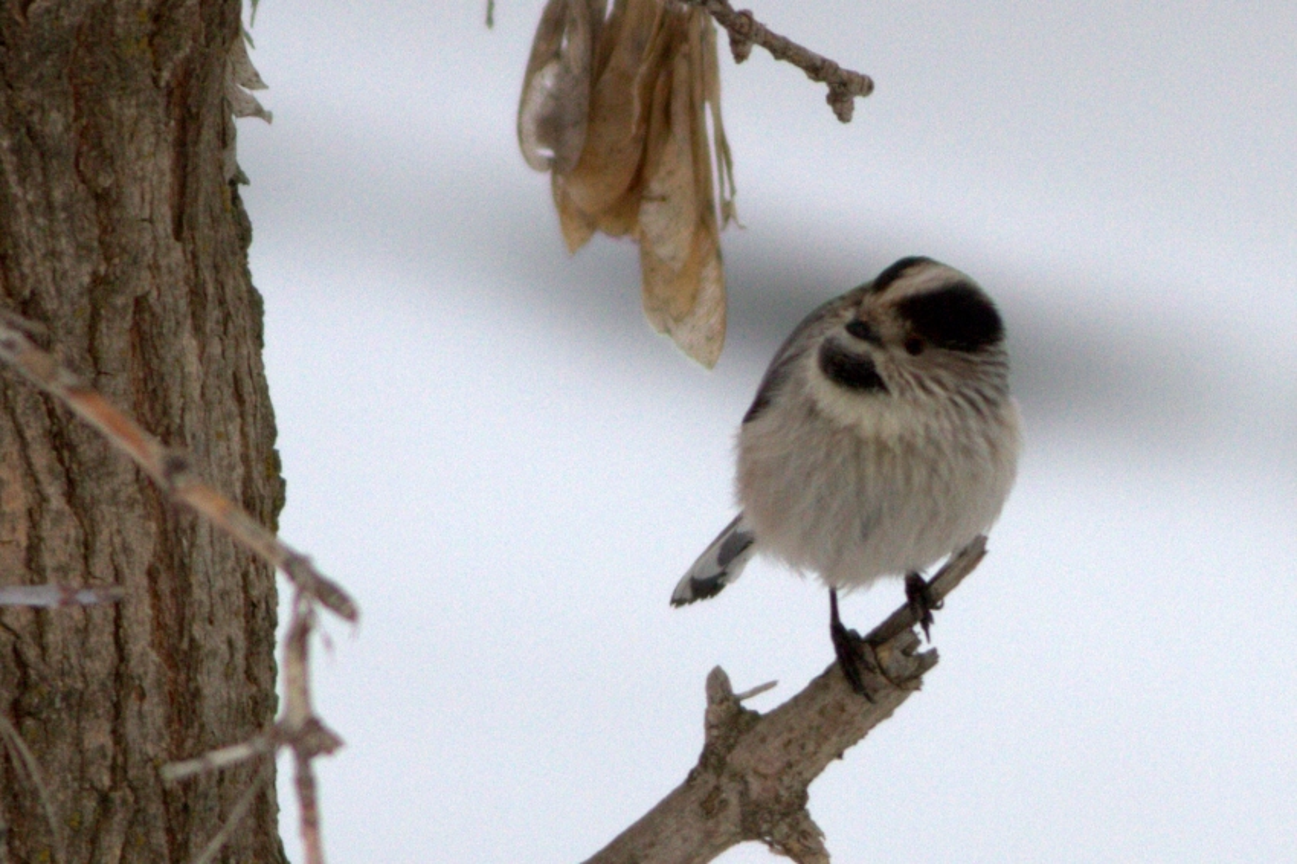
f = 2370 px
Q1. How wide does the hand have to open to take the small bird at (x=873, y=444) in centimetres?
A1. I'd put it at 5.3cm.

Q2. Camera-to-small bird at (x=873, y=444) range in centimetres?
A2. Its depth is about 46.1cm.

